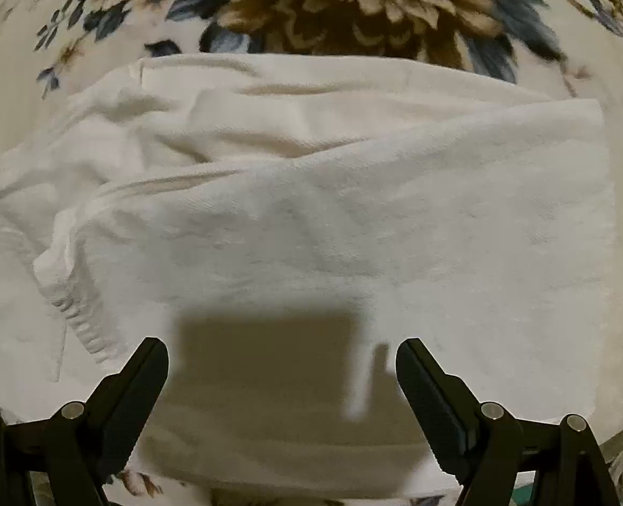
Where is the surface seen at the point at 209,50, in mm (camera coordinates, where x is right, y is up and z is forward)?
(-56, 117, 158)

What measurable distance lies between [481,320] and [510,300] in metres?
0.018

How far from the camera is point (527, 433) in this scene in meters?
0.063

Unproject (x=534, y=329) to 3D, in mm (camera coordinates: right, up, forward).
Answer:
(113, -38, 136)

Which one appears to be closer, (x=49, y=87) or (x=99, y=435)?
(x=99, y=435)

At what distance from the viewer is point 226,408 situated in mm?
154

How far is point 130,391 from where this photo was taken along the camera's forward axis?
0.245ft

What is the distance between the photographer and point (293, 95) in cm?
14.7

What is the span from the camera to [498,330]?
0.138 metres

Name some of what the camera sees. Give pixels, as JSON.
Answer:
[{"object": "white pants", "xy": [310, 232]}]

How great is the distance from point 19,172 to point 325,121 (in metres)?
0.203

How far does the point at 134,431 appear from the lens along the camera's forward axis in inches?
2.86

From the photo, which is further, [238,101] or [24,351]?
[24,351]

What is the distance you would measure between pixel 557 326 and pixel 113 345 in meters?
0.247

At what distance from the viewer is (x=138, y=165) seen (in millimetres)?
147

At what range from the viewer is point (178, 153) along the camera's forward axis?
0.470ft

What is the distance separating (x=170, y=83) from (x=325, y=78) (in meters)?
0.086

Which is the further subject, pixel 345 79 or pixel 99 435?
pixel 345 79
